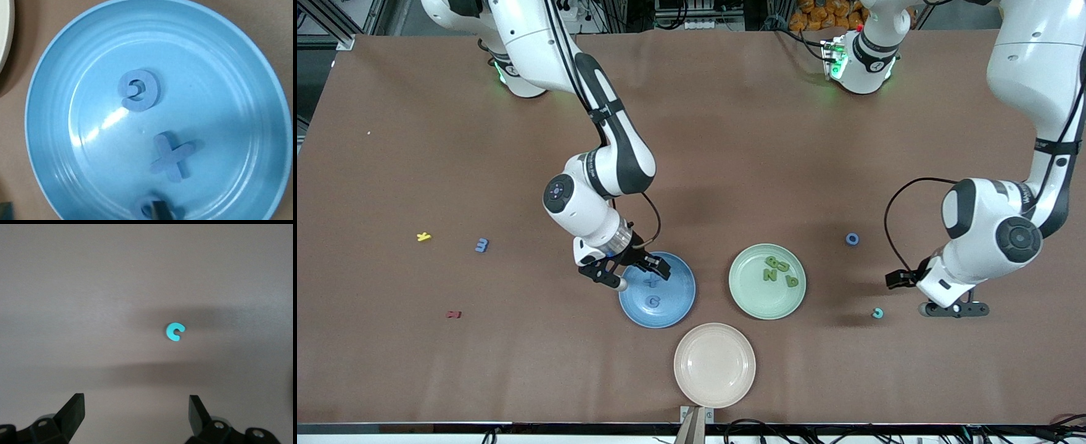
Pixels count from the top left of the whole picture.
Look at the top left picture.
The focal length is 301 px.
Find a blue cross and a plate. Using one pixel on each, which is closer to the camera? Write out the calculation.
Blue cross: at (171, 157), depth ≈ 21.5 cm
Plate: at (85, 178), depth ≈ 25.8 cm
Comparison: 21.5 < 25.8
Answer: blue cross
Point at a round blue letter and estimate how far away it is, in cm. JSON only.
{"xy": [140, 91], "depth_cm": 22.6}
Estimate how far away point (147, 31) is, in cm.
21.3
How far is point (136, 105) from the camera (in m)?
0.225
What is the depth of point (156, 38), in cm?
21.1
